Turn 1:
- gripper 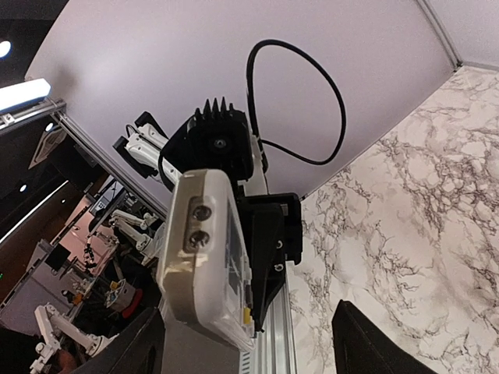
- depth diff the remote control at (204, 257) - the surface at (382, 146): -54.1 cm
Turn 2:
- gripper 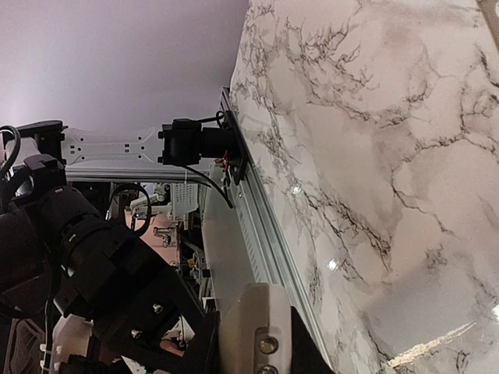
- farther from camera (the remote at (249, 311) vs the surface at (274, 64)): the surface at (274, 64)
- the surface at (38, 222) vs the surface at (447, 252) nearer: the surface at (447, 252)
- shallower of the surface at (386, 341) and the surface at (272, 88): the surface at (386, 341)
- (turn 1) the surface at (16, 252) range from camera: 327.5 cm
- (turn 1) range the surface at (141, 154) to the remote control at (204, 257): 40.1 cm
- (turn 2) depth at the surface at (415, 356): 11.7 cm
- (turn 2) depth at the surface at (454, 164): 11.0 cm
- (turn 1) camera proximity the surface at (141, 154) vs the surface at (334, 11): the surface at (141, 154)
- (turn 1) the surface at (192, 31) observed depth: 60.8 cm
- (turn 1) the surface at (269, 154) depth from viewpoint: 73.9 cm
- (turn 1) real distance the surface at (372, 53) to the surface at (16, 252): 515.3 cm
